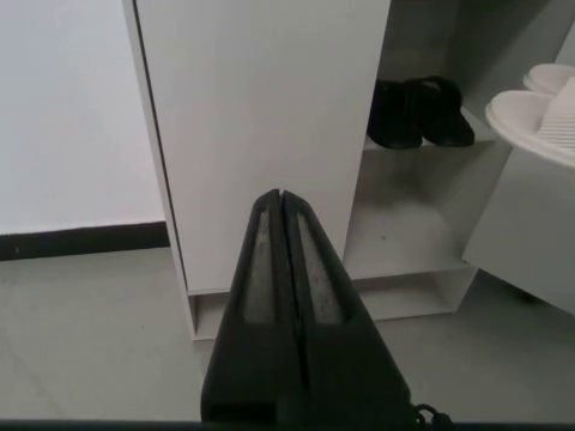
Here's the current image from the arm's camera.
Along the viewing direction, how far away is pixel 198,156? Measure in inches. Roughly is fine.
18 inches

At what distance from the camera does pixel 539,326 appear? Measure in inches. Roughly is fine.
32 inches

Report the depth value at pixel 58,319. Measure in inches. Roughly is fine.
29 inches

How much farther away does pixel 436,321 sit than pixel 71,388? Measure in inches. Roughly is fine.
6 inches

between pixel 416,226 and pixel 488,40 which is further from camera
Pixel 416,226

